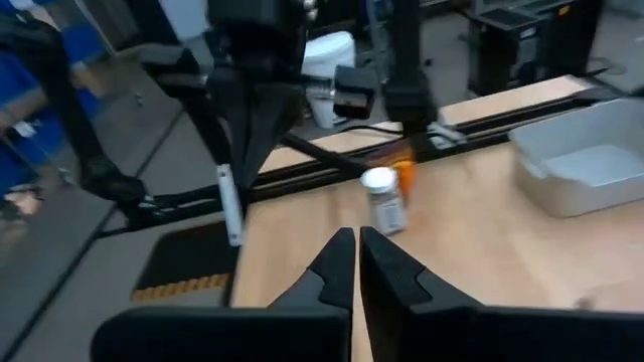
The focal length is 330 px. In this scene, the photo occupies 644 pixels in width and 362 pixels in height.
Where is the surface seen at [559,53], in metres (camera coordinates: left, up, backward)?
(-1.547, 0.849, -2.114)

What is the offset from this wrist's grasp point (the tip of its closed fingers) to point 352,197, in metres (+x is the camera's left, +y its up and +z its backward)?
(-0.044, -0.008, -0.503)

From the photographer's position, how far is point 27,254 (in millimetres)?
2196

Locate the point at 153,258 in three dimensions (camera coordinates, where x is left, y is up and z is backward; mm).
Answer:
(988, -439, -1880)

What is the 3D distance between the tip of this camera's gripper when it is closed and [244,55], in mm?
188

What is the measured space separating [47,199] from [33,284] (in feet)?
3.821

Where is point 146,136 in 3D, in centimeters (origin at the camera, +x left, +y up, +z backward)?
(182.0, 48.2, -332.7)

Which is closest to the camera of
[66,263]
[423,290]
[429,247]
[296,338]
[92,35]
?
[296,338]

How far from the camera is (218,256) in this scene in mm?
1752

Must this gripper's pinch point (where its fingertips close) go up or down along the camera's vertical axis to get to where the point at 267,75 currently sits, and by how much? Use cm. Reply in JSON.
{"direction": "up", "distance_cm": 9.9}

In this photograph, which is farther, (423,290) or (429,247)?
(429,247)

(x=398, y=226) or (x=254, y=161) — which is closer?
(x=254, y=161)

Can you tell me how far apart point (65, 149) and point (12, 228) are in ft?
2.696

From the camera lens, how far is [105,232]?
7.084ft

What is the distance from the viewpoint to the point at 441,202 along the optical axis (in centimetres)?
54.5

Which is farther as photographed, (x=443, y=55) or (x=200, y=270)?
(x=443, y=55)

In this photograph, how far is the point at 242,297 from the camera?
501 millimetres

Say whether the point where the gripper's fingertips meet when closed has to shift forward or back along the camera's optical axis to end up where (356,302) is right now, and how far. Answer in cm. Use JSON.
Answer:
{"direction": "back", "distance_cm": 1.8}

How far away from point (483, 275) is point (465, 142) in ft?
0.932

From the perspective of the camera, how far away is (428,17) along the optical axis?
13.722 ft

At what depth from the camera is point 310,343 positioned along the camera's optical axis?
36 mm

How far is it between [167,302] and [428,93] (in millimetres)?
1590

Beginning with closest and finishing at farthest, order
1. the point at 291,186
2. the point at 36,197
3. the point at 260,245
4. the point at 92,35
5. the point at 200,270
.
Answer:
the point at 260,245, the point at 291,186, the point at 200,270, the point at 36,197, the point at 92,35

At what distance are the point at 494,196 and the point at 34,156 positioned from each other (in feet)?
11.619

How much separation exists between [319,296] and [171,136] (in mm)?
3555

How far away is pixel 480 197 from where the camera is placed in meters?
0.531

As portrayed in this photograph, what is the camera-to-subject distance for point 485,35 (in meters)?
2.130
